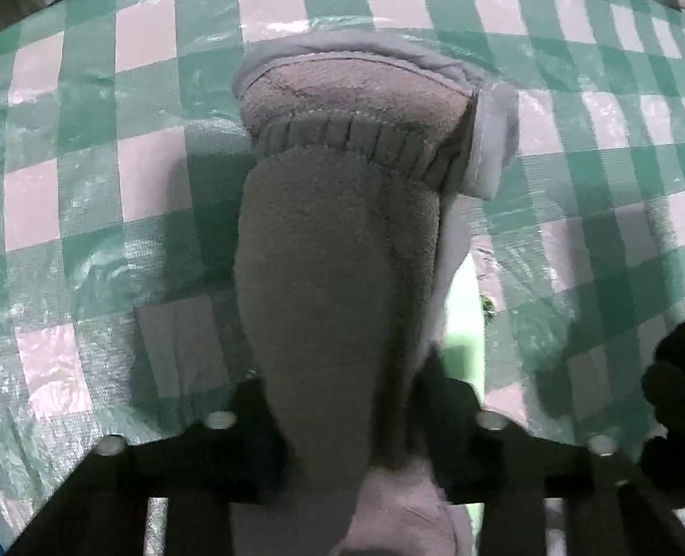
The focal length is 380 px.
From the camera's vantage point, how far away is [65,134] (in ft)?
0.395

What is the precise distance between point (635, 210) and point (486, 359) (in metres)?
0.132

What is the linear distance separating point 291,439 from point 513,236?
0.422 ft

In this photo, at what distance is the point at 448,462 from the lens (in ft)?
0.227

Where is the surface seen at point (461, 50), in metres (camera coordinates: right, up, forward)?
(0.057, 0.108, 0.151)

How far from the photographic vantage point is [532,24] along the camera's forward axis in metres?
0.154

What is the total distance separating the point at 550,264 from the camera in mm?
160

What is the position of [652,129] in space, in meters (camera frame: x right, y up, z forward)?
(0.203, 0.093, 0.171)

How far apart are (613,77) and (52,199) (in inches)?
12.05

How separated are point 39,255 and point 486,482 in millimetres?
167

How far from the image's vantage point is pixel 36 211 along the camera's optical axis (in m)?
0.117

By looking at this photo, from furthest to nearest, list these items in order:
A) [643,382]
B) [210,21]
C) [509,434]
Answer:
1. [210,21]
2. [643,382]
3. [509,434]

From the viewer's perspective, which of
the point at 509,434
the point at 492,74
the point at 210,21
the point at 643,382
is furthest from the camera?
the point at 492,74

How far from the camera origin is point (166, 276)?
0.131 meters

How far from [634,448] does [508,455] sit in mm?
181

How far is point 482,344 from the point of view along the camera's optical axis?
5.38 inches

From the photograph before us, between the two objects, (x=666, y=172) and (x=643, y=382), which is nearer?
(x=643, y=382)

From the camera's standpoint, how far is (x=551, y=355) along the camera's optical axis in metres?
0.157

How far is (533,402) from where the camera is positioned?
0.154 m

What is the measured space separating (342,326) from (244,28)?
0.135 m

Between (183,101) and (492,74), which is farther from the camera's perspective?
(492,74)

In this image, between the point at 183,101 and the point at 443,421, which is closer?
the point at 443,421

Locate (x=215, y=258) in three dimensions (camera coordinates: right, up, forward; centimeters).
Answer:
(-4.7, 0.7, 13.6)
